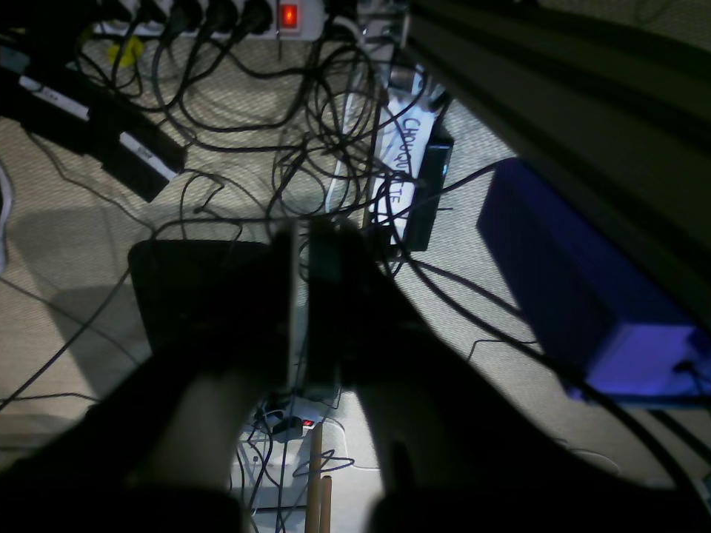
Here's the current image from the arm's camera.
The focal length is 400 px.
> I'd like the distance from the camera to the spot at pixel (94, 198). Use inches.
26.9 in from the camera.
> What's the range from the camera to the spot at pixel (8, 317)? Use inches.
Depth: 32.3 in.
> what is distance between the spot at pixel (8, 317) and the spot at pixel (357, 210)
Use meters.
Just about 0.808 m.
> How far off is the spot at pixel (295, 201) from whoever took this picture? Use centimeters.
I'd estimate 73.4 cm.
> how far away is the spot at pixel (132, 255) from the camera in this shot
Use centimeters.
About 75.3 cm from the camera.
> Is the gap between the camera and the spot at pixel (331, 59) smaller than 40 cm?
No.
